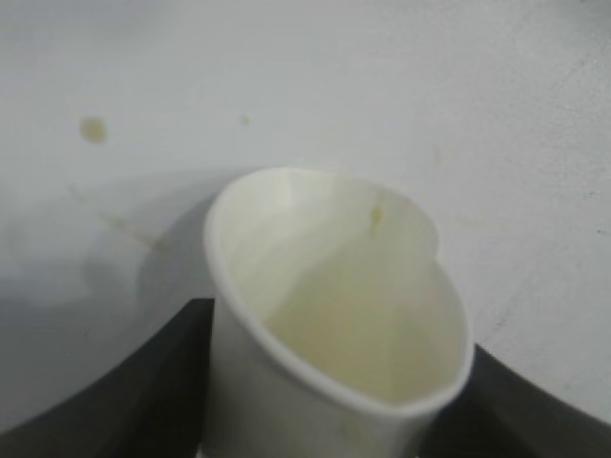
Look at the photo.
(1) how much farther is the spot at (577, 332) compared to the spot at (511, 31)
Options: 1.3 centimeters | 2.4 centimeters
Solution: 2.4 centimeters
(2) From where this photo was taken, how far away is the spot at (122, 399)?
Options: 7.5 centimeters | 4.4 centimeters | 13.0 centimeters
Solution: 7.5 centimeters
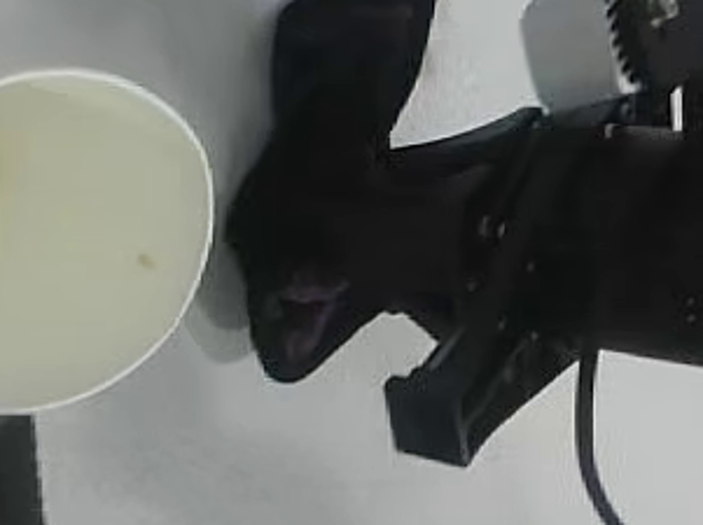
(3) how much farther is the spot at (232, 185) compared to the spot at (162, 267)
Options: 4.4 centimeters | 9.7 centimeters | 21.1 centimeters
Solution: 9.7 centimeters
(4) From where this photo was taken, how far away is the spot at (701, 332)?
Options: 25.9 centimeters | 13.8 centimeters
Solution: 25.9 centimeters
